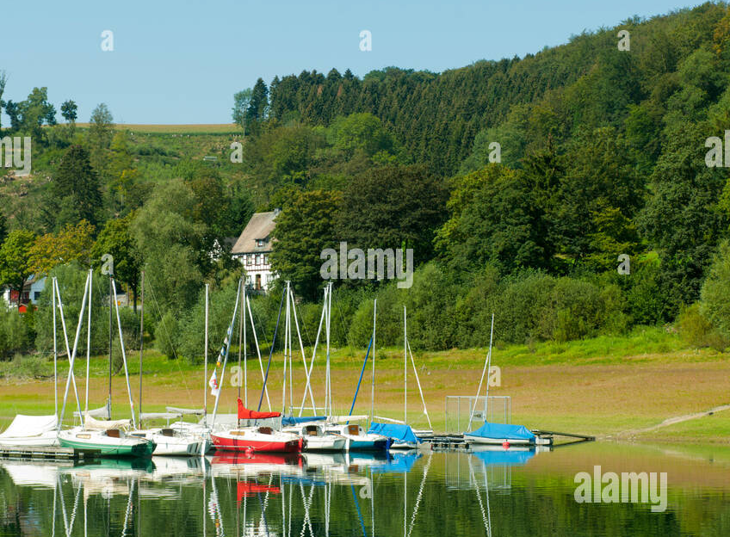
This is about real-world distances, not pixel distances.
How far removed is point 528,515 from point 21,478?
28740 millimetres

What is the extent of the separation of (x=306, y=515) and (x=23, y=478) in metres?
20.6

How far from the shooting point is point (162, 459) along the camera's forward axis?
6797 cm

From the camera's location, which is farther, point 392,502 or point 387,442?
point 387,442

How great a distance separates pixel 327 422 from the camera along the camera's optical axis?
71824mm

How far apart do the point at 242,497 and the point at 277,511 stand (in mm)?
4823

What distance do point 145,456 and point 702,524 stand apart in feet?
125

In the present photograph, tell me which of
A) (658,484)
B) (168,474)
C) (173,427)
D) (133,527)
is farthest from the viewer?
(173,427)

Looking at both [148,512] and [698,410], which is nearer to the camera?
[148,512]

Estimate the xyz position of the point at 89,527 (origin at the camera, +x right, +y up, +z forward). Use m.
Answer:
(-10.27, -9.66, 40.40)

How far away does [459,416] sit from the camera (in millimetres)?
75373

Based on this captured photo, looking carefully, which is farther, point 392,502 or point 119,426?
point 119,426

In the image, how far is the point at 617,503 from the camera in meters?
44.8

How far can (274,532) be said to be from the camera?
129 ft

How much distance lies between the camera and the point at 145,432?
68.1 meters

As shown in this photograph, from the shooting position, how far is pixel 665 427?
68.9 m

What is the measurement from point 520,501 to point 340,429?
25974mm

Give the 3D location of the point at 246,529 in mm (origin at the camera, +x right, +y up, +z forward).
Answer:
(-4351, -9603, 39891)

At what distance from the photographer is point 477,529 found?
39.1 m

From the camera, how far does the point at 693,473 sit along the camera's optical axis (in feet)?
170

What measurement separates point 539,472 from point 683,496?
36.3ft

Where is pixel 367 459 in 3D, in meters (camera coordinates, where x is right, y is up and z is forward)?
(0.13, -11.64, 66.08)

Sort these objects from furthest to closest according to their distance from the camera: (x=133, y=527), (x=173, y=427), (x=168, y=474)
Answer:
(x=173, y=427)
(x=168, y=474)
(x=133, y=527)
